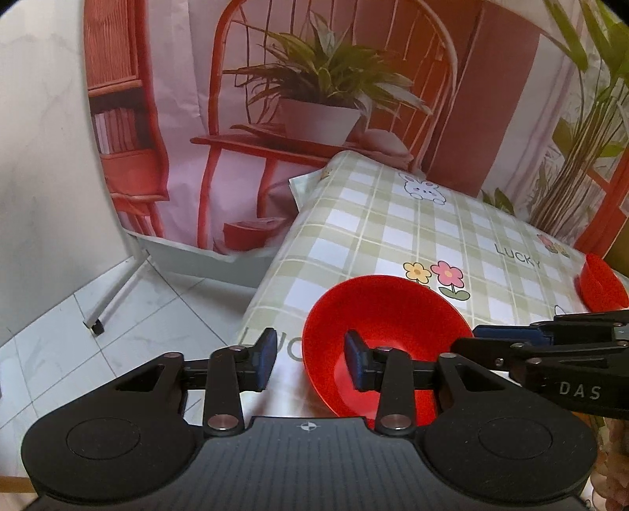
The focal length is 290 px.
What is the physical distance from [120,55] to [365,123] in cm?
49.2

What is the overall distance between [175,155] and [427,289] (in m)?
0.567

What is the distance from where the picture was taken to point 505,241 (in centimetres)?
37.0

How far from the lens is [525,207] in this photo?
474 mm

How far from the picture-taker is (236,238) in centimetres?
59.8

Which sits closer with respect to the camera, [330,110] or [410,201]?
[410,201]

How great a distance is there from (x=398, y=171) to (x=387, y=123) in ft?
0.290

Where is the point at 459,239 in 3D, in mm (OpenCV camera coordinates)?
(197, -34, 349)

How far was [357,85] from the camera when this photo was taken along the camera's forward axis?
40.7 cm

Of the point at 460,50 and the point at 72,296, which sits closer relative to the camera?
the point at 460,50

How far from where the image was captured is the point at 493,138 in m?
0.406

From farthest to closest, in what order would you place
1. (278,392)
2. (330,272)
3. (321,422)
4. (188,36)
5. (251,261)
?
1. (251,261)
2. (188,36)
3. (330,272)
4. (278,392)
5. (321,422)

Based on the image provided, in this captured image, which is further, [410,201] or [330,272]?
[410,201]

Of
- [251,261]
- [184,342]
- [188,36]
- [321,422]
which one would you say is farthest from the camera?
[184,342]

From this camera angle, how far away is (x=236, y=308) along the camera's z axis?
0.839 meters

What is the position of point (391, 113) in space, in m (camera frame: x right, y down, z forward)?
(0.139, -0.256, 0.435)

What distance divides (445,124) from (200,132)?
45.6 cm

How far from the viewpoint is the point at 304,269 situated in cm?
27.5

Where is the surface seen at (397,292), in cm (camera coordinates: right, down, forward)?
(6.1, 1.9, 19.6)

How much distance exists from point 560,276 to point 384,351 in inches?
16.83

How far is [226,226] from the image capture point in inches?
23.46

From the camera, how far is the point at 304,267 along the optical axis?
27.6 centimetres

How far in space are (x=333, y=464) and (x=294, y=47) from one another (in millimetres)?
499
